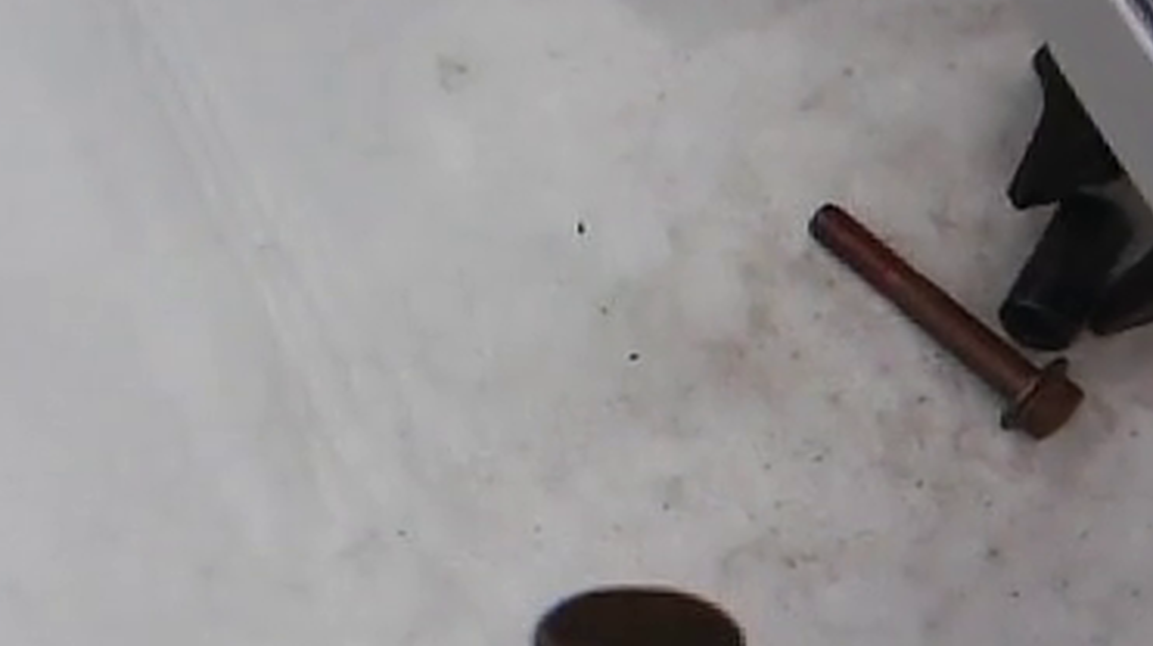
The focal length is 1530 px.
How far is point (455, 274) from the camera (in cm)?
36.1
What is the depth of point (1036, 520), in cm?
33.7
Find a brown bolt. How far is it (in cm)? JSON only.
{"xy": [1042, 395], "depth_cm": 33.4}
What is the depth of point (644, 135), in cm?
37.6
